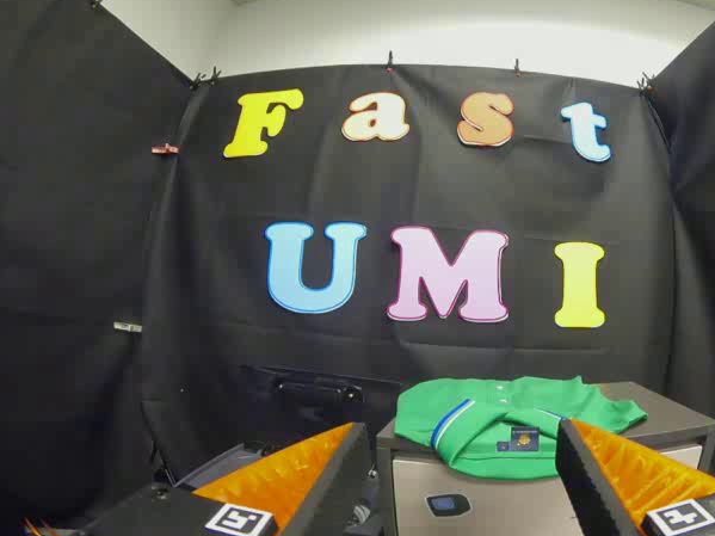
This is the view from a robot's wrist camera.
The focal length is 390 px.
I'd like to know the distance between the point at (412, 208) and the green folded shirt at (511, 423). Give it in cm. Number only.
89.6
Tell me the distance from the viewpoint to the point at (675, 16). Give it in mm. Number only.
1188
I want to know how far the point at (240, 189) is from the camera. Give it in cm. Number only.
130.6
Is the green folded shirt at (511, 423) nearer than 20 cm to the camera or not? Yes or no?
no
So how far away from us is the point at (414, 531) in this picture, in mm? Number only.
376
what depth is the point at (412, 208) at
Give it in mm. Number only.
1183
